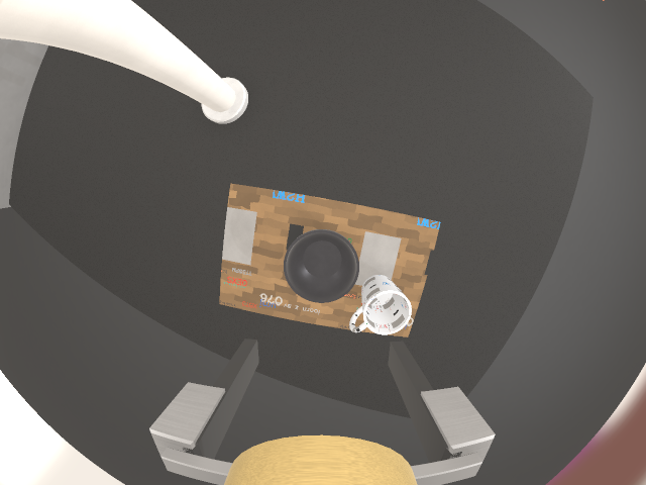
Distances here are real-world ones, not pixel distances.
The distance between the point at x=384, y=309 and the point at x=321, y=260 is 0.15 m.
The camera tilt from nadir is 12°.
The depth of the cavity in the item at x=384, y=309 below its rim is 0.09 m.
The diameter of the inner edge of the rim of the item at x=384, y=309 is 0.07 m.
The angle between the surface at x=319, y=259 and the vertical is 90°.
